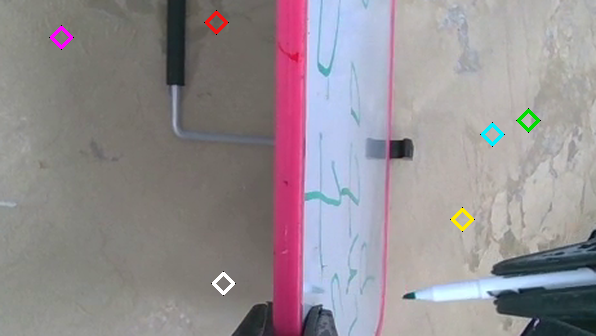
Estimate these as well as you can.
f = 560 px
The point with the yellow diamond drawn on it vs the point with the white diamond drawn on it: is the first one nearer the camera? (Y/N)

N

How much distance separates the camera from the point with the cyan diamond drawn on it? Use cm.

47.9 centimetres

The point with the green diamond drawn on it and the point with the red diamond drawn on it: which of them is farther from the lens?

The point with the green diamond drawn on it

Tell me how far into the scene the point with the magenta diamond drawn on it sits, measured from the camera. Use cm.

30.1 centimetres

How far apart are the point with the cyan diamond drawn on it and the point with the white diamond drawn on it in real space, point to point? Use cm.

27.2 centimetres

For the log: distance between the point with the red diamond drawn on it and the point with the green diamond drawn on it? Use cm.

30.7 centimetres

